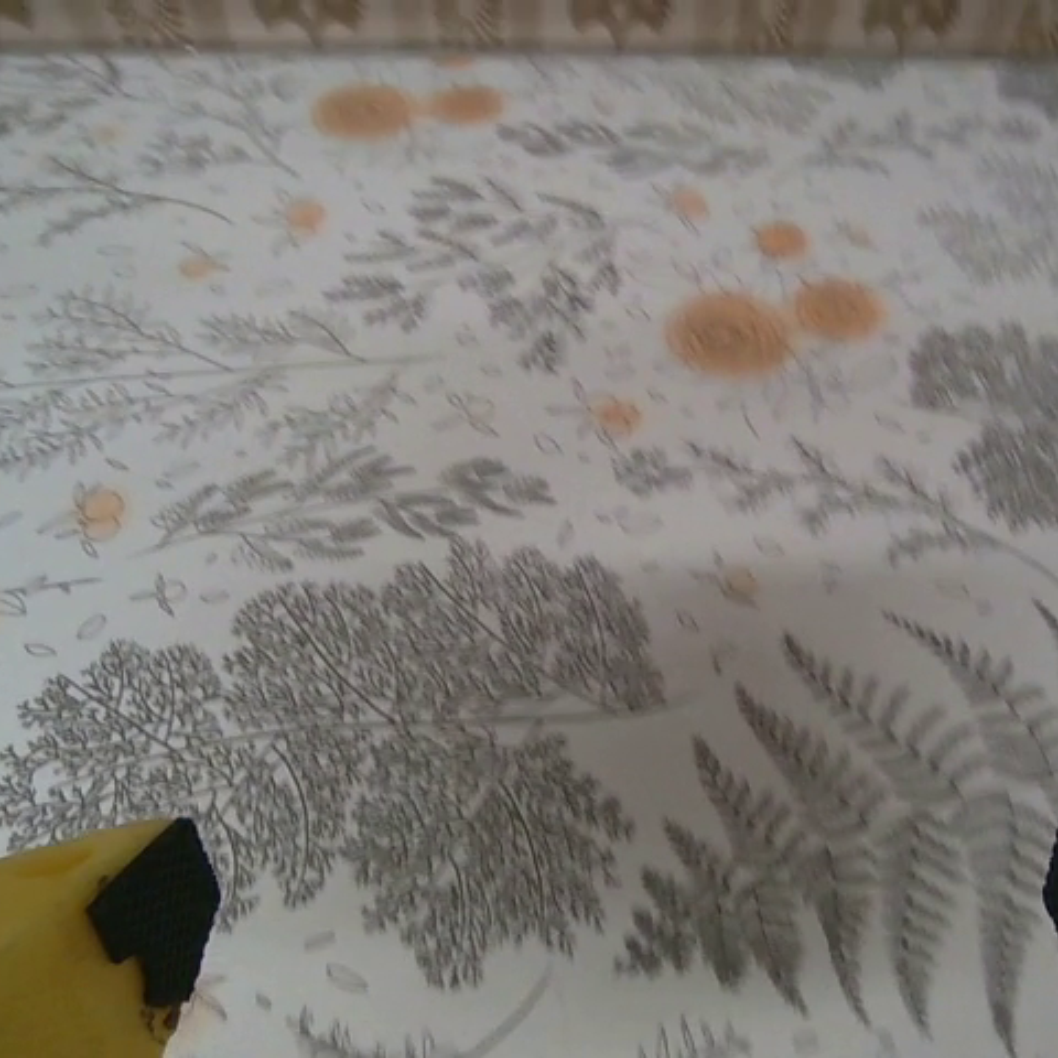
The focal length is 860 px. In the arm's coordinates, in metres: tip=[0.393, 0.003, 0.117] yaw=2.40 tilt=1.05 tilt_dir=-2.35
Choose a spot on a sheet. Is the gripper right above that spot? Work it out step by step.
Sheet: pixel (624, 512)
Going straight down, the gripper lands at: (603, 987)
Offset right in the picture ≈ 0.006 m
Offset up in the picture ≈ 0.119 m
Picture right, in the arm's axes = (cos(yaw), sin(yaw)) = (cos(2.40), sin(2.40)) = (-0.737, 0.675)
Picture up, in the arm's axes = (-sin(yaw), cos(yaw)) = (-0.675, -0.737)
Move = offset right × picture right + offset up × picture up = 0.006 × (-0.737, 0.675) + 0.119 × (-0.675, -0.737) = (-0.085, -0.084) m
Goal = tip + move = (0.393, 0.003) + (-0.085, -0.084) = (0.308, -0.081) m
Length of the move = √((-0.085)² + (-0.084)²) = 0.120 m
Lined up (within 0.02 m)? 0.120 ≥ 0.02, so no
